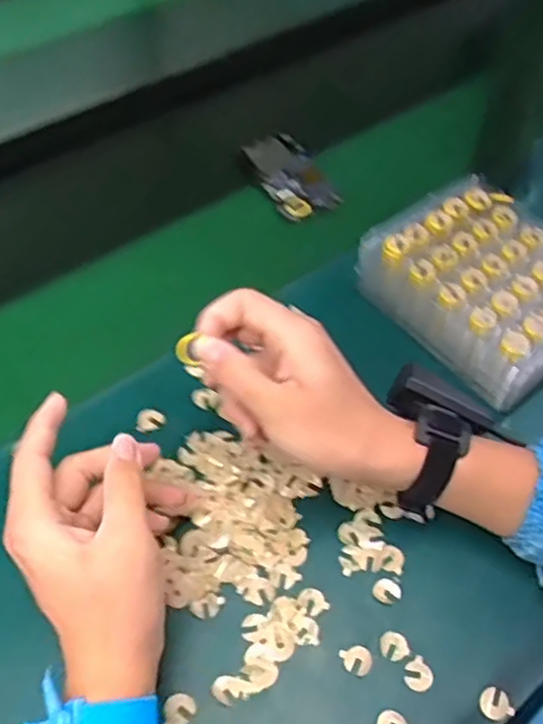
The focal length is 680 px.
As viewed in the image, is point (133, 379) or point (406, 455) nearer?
point (406, 455)

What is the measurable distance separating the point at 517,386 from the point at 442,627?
0.18 metres

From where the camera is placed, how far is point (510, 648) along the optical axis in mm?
412

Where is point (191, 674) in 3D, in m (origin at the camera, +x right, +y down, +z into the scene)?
(-0.049, 0.193, 0.415)

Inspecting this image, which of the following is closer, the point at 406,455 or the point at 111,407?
the point at 406,455

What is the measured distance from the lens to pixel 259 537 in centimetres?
46.2

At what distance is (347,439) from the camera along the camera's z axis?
39.5 cm

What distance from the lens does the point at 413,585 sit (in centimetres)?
44.2

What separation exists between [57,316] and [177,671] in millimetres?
311

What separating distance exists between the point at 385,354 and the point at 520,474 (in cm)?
20.1

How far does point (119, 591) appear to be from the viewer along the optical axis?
1.176ft

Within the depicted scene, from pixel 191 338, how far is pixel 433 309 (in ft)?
0.66

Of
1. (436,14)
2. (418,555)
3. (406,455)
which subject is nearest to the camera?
(406,455)

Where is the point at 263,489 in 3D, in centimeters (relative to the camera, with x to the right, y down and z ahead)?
(-0.5, 9.2, 48.6)

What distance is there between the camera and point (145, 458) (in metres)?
0.42

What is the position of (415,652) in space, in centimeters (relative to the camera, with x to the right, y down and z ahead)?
(9.2, 18.5, 41.7)

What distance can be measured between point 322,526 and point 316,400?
121mm

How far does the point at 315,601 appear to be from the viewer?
43.7 centimetres

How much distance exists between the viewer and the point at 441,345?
0.52m

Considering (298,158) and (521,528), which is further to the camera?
(298,158)

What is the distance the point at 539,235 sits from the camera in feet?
1.80

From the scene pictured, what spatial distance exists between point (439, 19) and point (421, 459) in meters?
0.87

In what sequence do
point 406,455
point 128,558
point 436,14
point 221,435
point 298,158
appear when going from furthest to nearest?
1. point 436,14
2. point 298,158
3. point 221,435
4. point 406,455
5. point 128,558
